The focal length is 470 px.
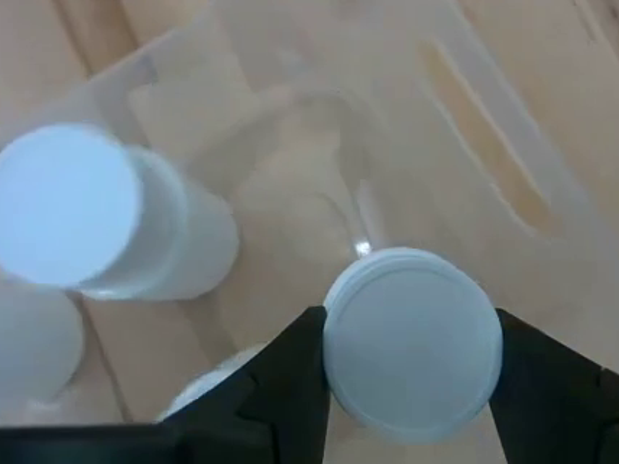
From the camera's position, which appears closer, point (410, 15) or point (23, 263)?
point (23, 263)

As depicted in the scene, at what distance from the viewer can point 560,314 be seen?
159 millimetres

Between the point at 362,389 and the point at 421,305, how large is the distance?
0.020 meters

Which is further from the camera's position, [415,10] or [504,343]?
[415,10]

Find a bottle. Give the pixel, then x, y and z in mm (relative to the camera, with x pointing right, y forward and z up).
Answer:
[411,343], at (20, 89, -22)

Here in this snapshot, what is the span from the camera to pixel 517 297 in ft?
0.531

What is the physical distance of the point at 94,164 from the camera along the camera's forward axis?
0.351ft

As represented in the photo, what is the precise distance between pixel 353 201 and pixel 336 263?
0.024 m

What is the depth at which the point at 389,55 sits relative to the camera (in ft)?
0.587

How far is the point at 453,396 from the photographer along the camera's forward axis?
0.087m

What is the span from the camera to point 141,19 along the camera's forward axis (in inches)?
7.52

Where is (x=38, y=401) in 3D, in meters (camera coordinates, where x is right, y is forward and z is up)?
(-0.094, 0.172, -0.059)

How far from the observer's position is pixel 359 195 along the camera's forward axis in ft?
0.568

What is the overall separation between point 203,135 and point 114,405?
0.103m

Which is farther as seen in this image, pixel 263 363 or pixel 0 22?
pixel 0 22

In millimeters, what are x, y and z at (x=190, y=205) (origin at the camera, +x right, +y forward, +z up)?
(-33, 136, 7)

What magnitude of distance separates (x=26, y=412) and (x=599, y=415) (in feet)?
0.619

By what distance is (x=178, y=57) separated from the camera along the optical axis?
0.615 feet
